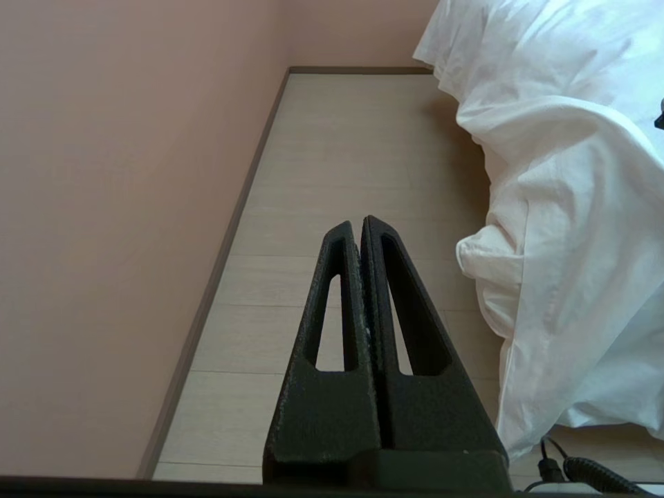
Measured from the camera, is the floor at pixel <429, 203> farther than pixel <215, 177>? Write 1 for yes and 0 for no.
1
Pixel <606, 389> — depth, in mm?
603
Between pixel <581, 119> and the floor at pixel <429, 203>, what's the distance, in mm?
884
Pixel <363, 78> vs pixel <207, 304>: how much deeper into the scene is the first, in mm?
1540
Which has the lower depth value, pixel <581, 119> or pixel <254, 292>?
pixel <581, 119>
Find out if pixel <424, 85> is farther than 1000 millimetres from the camera
Write 1 for yes and 0 for no.
1
Judging from the image, how far is pixel <424, 85> from pixel <363, 78>, in mm?
350
